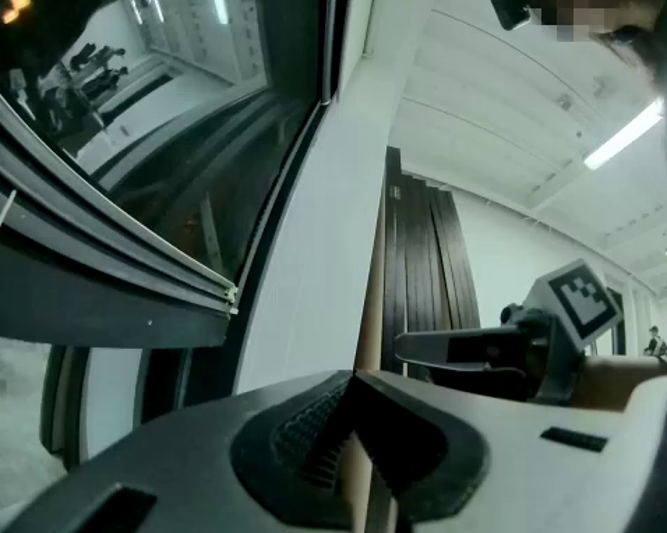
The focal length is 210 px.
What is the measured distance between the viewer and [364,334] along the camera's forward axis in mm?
554

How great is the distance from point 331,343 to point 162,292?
352 millimetres

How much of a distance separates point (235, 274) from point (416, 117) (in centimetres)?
183.5

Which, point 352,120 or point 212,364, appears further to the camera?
point 352,120

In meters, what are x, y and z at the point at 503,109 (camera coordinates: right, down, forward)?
(1.281, -1.220, 1.095)

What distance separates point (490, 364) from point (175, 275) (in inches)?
14.22

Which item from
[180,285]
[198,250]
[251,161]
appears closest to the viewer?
[180,285]

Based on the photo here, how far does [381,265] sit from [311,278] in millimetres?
220

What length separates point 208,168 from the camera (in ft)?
0.986

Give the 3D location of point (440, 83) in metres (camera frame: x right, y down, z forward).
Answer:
(0.746, -1.332, 1.112)

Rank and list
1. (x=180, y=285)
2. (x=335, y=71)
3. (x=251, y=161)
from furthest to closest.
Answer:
(x=335, y=71) → (x=251, y=161) → (x=180, y=285)

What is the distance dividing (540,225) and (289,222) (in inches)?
119.88

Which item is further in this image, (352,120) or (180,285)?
(352,120)

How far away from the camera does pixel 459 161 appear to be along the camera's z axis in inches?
67.02

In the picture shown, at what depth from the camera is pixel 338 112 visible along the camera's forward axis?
2.353ft

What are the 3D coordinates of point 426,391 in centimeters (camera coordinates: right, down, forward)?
(3.6, 5.0, 7.2)

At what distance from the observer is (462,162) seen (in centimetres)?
170.9

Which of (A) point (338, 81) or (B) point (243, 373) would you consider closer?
(B) point (243, 373)

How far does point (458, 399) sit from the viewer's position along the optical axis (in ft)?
0.202

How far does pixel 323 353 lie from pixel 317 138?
0.669 meters

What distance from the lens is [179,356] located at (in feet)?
1.342

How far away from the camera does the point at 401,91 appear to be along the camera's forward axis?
4.056ft

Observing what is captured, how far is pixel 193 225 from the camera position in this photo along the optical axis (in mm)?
299
